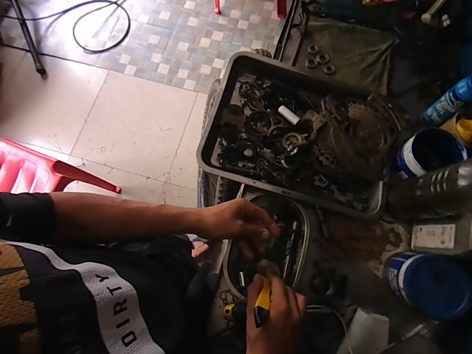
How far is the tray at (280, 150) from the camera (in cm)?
54.0
